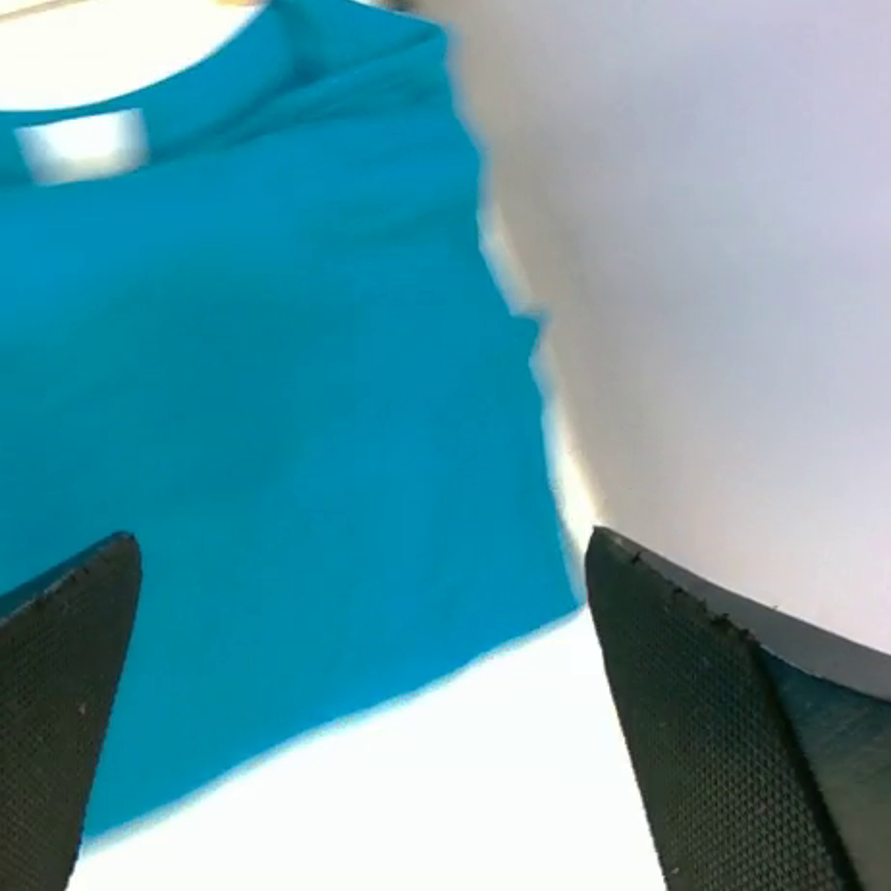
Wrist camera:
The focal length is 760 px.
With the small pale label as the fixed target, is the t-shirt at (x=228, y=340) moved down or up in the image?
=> up
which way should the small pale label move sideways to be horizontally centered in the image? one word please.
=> right
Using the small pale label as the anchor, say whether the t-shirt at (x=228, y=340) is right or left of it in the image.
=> right
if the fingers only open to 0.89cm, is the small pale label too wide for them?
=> yes
